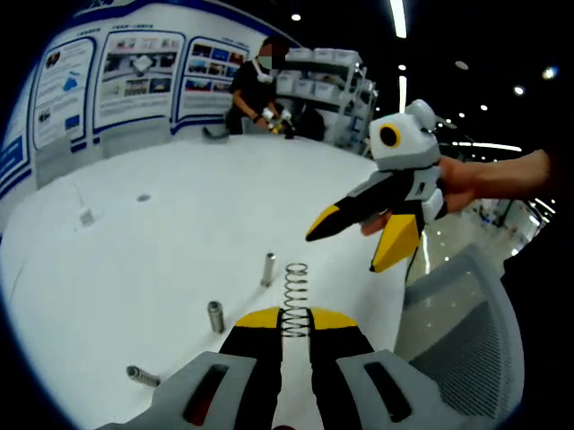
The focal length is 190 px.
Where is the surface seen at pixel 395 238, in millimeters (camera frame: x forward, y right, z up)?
(121, 76, -14)

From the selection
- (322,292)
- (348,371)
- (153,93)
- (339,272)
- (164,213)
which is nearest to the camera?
(348,371)

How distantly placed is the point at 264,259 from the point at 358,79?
3.09m

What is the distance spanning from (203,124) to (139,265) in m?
2.40

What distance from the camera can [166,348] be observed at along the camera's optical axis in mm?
147

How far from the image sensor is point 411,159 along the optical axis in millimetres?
163

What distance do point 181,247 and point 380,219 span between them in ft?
1.01

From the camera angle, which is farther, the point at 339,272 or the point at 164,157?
the point at 164,157

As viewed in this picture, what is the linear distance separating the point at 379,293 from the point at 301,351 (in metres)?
0.18

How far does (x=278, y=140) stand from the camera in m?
1.37

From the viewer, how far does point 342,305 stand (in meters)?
0.26

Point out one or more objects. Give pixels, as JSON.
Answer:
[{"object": "thin coiled steel spring", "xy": [294, 291]}, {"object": "long white ceiling strip lights", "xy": [397, 15]}]

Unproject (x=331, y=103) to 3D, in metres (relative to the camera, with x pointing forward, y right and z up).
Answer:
(1.938, 0.495, 1.388)

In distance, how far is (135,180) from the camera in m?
0.44

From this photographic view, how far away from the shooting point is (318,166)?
91.0cm

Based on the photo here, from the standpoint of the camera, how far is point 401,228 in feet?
0.40

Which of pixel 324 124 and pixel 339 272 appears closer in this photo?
pixel 339 272

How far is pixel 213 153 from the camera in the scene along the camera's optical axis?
776 millimetres
